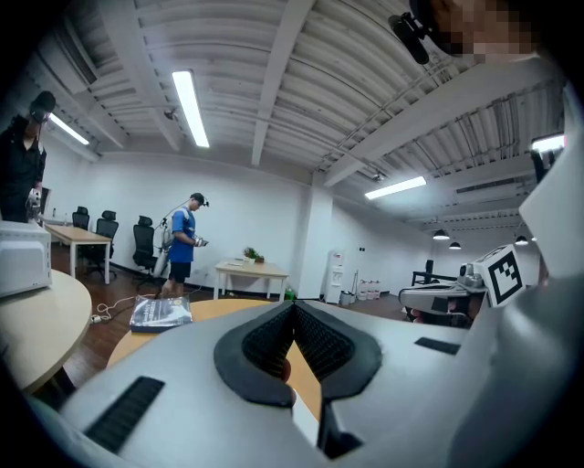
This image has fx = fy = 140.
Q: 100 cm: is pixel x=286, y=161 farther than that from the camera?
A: yes
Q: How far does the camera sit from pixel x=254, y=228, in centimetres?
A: approximately 271.6 cm
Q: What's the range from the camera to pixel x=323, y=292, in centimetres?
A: approximately 309.3 cm
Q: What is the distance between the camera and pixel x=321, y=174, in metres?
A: approximately 3.024 m
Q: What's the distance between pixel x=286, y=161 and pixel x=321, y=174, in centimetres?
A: approximately 87.0 cm
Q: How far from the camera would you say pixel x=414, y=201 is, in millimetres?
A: approximately 3277 mm
